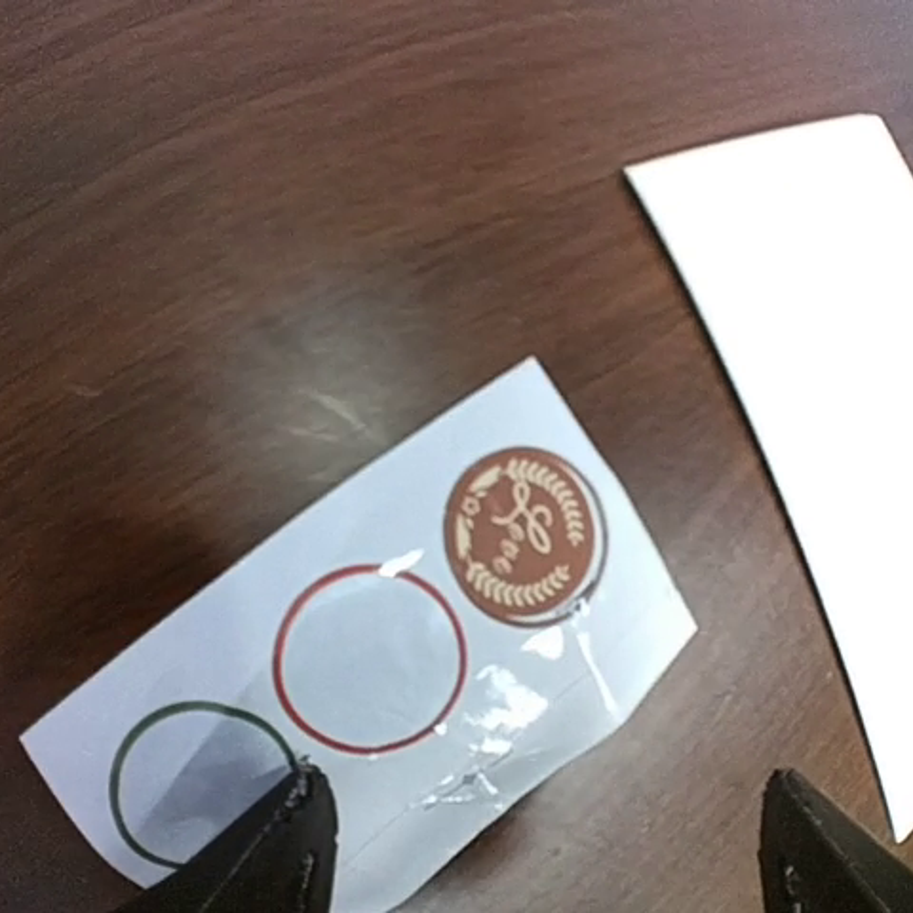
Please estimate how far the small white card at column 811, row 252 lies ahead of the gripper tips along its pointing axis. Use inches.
Approximately 4.4in.
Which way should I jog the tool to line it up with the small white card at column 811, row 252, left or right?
Right.
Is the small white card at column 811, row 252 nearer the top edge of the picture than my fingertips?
Yes.
